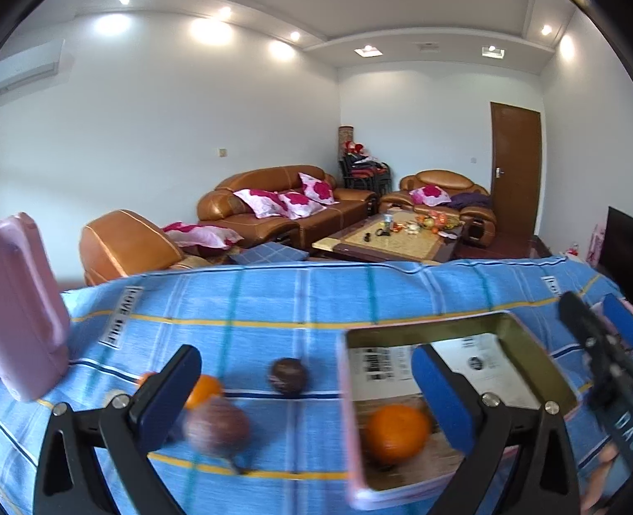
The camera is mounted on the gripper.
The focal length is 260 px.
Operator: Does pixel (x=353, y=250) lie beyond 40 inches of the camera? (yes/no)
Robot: yes
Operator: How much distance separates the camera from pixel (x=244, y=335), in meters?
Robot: 0.248 meters
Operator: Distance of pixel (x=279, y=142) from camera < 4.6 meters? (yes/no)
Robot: yes
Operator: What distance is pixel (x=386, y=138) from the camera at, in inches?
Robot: 150.3 inches
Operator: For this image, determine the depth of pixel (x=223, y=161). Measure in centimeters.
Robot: 242.5 centimeters
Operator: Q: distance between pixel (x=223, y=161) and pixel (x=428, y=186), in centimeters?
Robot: 262.8 centimeters
